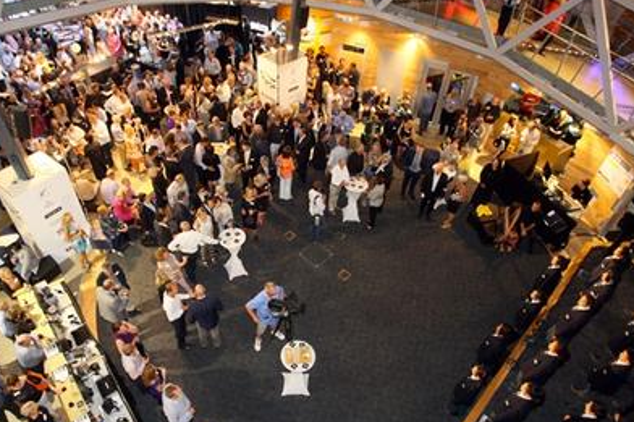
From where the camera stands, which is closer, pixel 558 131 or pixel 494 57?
pixel 494 57

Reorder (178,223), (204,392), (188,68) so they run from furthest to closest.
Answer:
(188,68) > (178,223) > (204,392)

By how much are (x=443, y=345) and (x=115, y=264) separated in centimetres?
637

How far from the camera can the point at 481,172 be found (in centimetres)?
1232

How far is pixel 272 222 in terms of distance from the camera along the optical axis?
1121 centimetres

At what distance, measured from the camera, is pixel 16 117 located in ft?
36.4

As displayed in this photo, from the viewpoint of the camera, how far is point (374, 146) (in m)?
11.2

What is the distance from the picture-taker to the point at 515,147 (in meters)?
13.0

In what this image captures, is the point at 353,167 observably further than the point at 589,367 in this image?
Yes

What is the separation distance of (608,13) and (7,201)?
546 inches

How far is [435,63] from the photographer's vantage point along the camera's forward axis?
14379 millimetres

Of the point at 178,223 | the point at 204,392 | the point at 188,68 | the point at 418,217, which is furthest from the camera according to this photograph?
the point at 188,68

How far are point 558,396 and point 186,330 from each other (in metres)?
6.41

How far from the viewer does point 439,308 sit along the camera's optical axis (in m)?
9.71

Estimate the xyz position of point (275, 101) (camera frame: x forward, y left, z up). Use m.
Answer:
(12.94, 1.09, 2.85)

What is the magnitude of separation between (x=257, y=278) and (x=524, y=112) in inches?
333

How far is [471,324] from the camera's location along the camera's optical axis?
31.0 feet

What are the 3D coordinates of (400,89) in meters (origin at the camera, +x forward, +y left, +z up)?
(15.45, -2.49, 3.68)

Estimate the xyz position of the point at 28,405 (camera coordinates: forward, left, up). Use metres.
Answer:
(6.12, 3.72, -2.50)

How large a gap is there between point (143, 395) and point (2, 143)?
502 cm

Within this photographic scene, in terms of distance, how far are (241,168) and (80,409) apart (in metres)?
6.02

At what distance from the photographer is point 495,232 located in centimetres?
1107
